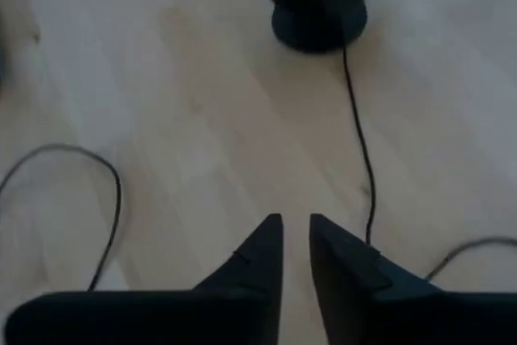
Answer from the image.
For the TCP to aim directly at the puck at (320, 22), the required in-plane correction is 2.4 centimetres to the right and 7.8 centimetres up.
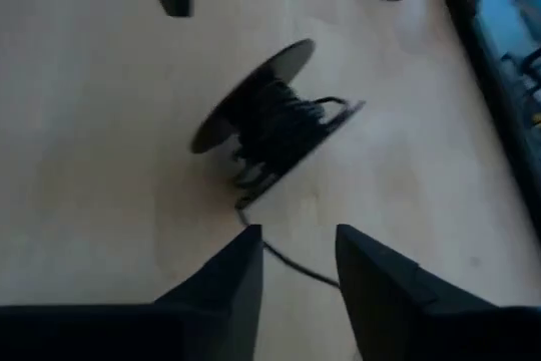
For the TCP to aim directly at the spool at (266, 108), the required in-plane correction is 1.2 centimetres to the left and 3.7 centimetres up.
